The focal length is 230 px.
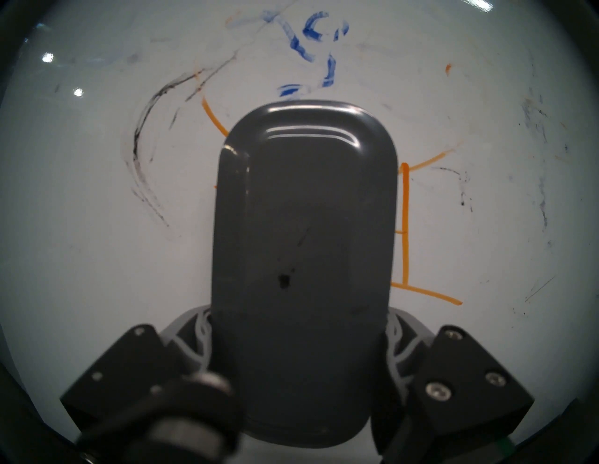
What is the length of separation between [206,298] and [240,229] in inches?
1.61

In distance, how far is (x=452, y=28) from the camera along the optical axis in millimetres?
82

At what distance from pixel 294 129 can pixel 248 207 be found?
3.4 centimetres

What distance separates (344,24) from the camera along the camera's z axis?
8.5 centimetres

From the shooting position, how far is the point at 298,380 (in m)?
0.086

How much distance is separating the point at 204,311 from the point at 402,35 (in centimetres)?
14.9

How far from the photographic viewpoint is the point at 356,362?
8.5cm

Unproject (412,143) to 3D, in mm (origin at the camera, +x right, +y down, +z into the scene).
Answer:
(48, -36, 91)

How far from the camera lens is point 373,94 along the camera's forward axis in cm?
8.9

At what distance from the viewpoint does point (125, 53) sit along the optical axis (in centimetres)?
8.7

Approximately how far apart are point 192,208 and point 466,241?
0.124m

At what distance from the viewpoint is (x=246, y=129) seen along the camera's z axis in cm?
8.6

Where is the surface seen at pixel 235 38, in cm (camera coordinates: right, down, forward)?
(-2.7, -8.3, 8.6)

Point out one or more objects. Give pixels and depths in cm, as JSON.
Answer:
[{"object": "dark grey eraser", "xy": [305, 243], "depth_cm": 8.4}, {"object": "black curved scribble", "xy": [136, 141], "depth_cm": 9.3}]

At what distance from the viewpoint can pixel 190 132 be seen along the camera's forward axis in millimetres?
93
